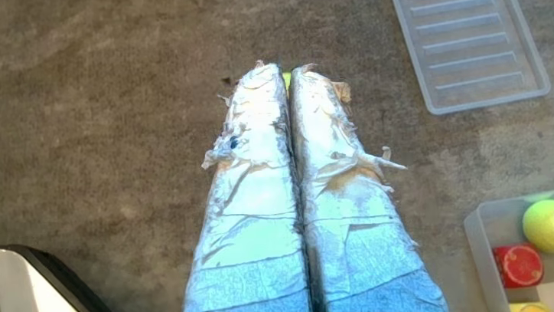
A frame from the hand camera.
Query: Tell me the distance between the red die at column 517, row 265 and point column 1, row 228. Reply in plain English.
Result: That's roughly 69.3 centimetres.
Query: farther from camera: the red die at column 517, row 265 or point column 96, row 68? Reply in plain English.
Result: My answer is point column 96, row 68.
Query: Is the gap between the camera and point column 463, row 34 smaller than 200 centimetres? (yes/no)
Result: Yes.
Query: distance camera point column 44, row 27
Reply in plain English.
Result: Its depth is about 76.3 centimetres.
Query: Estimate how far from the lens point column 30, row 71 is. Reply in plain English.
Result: Around 74.6 centimetres.
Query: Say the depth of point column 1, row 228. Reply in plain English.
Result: The depth is 69.2 centimetres.
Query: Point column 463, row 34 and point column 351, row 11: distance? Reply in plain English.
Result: approx 17.4 centimetres
